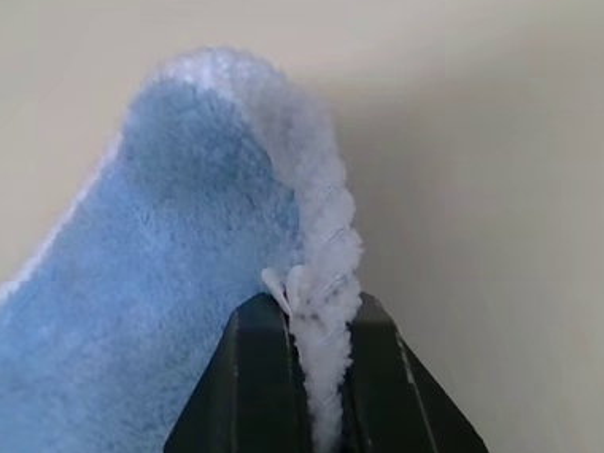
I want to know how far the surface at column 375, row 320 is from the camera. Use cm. 7.5 cm
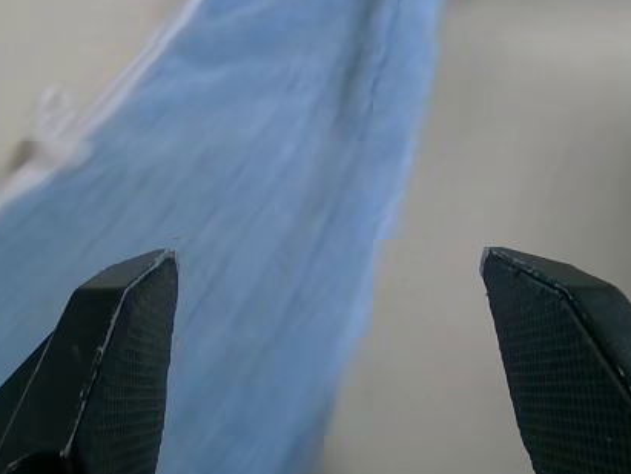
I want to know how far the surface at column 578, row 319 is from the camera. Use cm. 7.4 cm
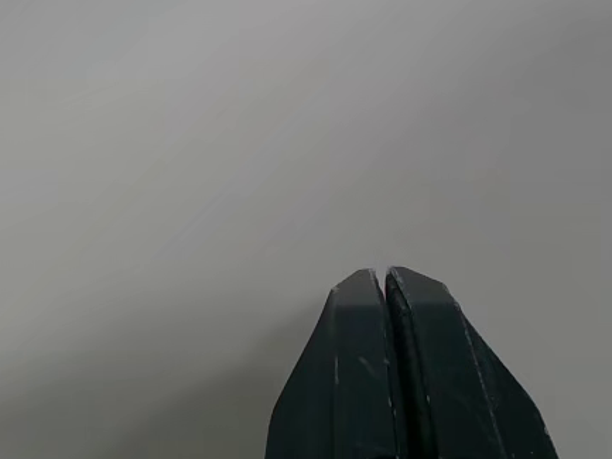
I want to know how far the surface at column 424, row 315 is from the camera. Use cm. 7.3 cm
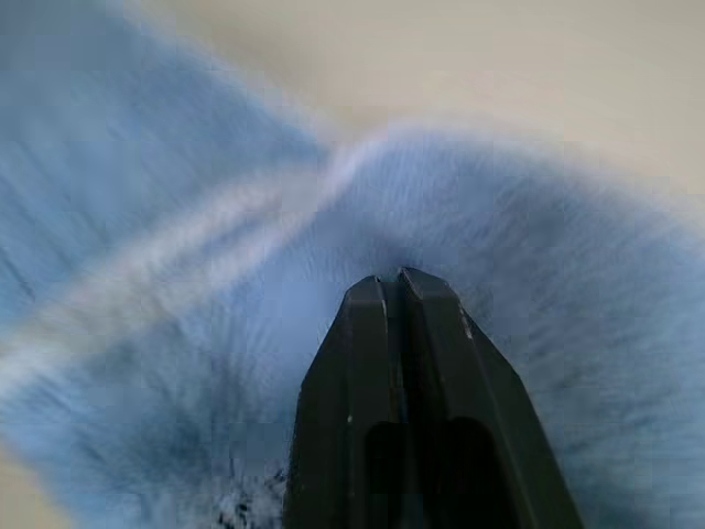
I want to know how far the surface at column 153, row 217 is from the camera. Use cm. 10.8 cm
